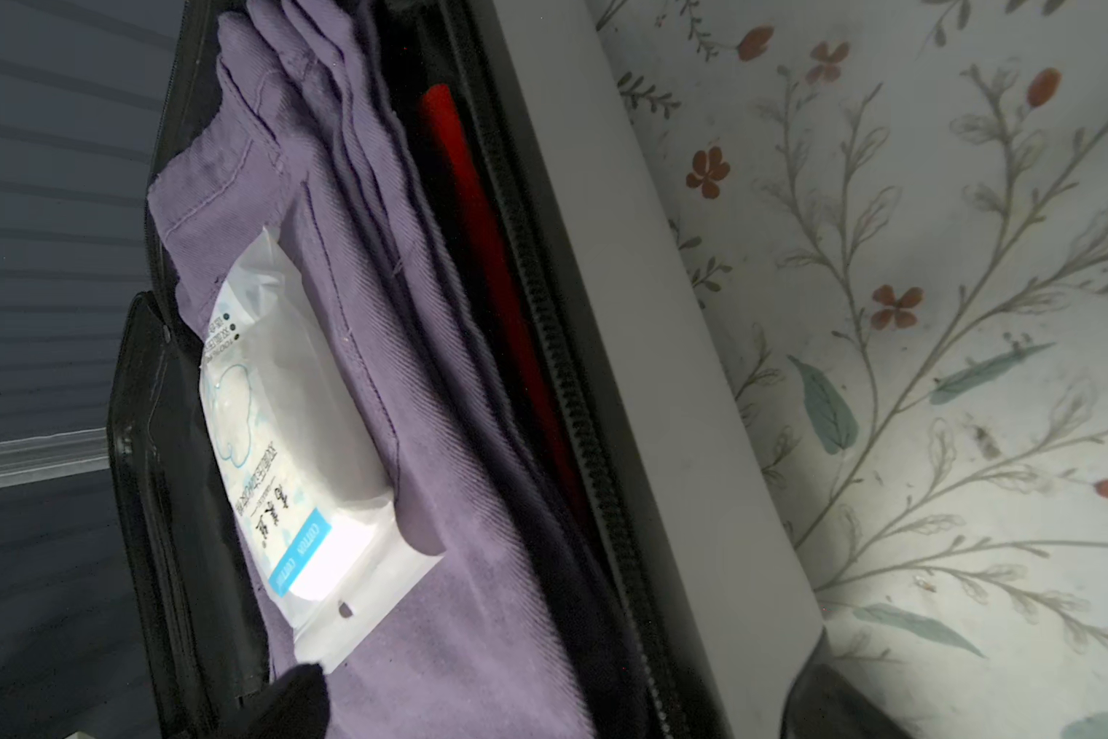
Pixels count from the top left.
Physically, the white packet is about 6 inches in length.
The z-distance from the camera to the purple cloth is 7 inches.
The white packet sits 7 inches from the camera.
